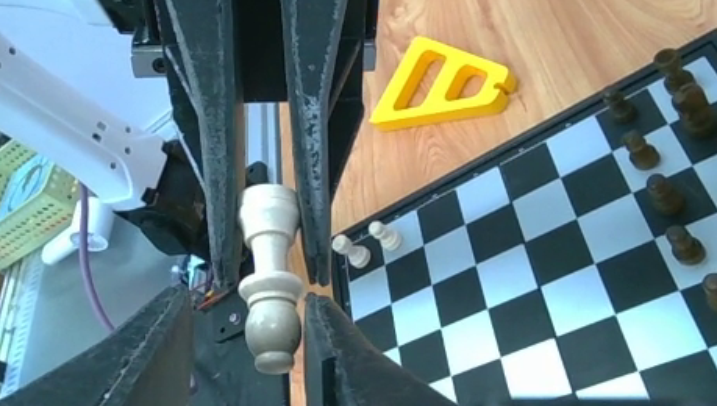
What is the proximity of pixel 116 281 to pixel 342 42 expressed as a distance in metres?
0.69

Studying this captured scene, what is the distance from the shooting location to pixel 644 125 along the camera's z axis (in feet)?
1.49

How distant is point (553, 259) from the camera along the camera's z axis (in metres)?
0.44

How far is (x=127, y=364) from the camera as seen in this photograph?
0.09 metres

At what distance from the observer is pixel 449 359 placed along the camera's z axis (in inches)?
17.81

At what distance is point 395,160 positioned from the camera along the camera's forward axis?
60.9cm

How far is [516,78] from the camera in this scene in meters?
0.57

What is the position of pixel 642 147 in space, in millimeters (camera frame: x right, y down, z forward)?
(171, -33, 433)

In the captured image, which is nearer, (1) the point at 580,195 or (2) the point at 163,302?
(2) the point at 163,302

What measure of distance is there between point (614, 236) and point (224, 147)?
1.082 feet

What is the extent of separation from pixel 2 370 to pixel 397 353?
2.199ft

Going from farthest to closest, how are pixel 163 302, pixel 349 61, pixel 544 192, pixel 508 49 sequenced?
pixel 508 49 → pixel 544 192 → pixel 349 61 → pixel 163 302

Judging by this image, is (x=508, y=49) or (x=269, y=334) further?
(x=508, y=49)

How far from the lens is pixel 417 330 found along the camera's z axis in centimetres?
47.8

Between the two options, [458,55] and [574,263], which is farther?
[458,55]

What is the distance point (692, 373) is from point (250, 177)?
18.37 inches

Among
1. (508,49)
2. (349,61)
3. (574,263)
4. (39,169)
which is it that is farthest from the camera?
(39,169)

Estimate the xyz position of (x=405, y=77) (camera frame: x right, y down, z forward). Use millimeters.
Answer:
(41, -116, 632)

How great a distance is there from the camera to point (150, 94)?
35.56 inches

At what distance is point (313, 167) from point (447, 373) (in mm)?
322

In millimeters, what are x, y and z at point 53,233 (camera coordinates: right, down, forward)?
(-460, 45, 962)

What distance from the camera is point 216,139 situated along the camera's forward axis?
0.16 metres

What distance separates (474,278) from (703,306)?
0.14 meters
